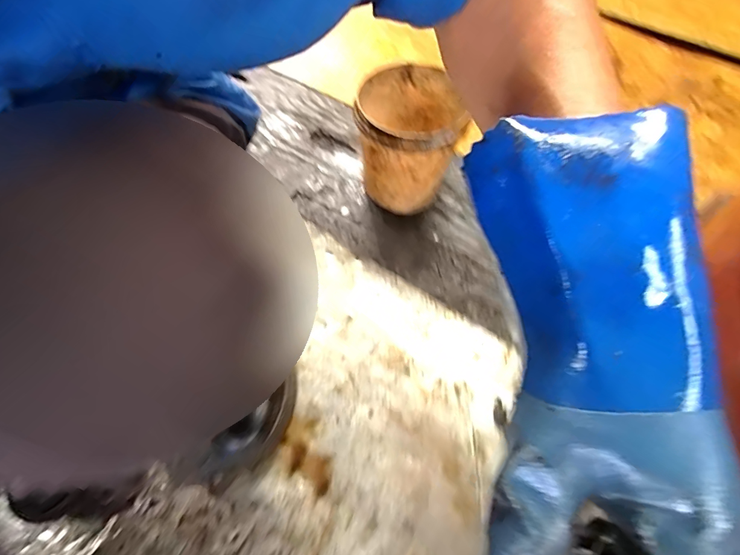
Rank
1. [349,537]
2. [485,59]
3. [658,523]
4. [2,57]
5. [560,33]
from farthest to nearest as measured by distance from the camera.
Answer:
[349,537]
[485,59]
[560,33]
[2,57]
[658,523]

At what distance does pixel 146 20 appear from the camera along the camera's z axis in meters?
0.18

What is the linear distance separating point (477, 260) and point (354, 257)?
0.636 feet

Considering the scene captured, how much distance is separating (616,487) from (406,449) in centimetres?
39.1

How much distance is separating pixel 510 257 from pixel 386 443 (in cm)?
39.5

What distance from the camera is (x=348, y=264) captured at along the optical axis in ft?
2.03

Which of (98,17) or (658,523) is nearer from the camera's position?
(658,523)

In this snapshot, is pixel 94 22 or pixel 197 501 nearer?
pixel 94 22

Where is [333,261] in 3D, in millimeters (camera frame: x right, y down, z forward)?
(-55, -24, 622)

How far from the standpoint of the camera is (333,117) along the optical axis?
2.560ft

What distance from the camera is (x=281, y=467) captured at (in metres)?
0.50

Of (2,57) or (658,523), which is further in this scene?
(2,57)

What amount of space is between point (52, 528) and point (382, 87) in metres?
0.69

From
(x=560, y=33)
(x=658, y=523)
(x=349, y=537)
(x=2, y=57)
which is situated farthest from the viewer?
(x=349, y=537)

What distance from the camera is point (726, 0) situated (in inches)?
39.26

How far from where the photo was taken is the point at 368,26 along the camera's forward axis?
90.9cm

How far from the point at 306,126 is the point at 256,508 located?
2.043 feet

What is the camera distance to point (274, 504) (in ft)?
1.58

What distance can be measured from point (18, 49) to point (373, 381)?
466 millimetres

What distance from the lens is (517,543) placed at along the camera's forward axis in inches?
5.79

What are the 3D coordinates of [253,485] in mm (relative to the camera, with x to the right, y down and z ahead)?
(-135, 242, 489)

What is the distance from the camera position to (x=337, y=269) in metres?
0.62

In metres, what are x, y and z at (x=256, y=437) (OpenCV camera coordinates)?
(-0.132, 0.185, 0.485)
